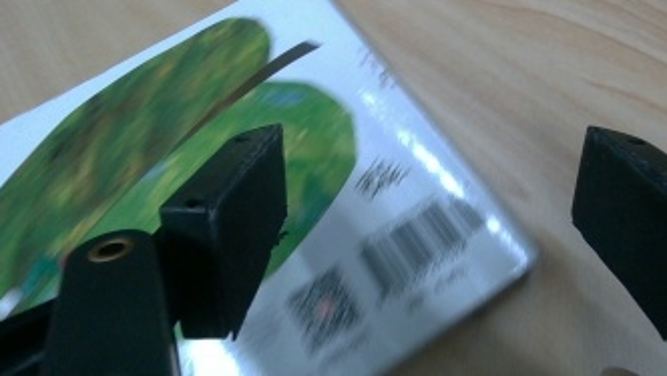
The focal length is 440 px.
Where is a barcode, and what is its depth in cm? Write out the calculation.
Position in the image: (398, 256)
Opposite edges: (372, 274), (474, 211)
Span in the image = √((474 - 372)² + (274 - 211)²) = 120 px
Actual span ≈ 3.4 cm
Distance from the camera = focal length × actual span / span in the image = 440 × 3.4 / 120 = 12.5 cm
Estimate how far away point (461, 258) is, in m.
0.120
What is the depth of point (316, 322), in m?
0.116
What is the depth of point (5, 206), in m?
0.132
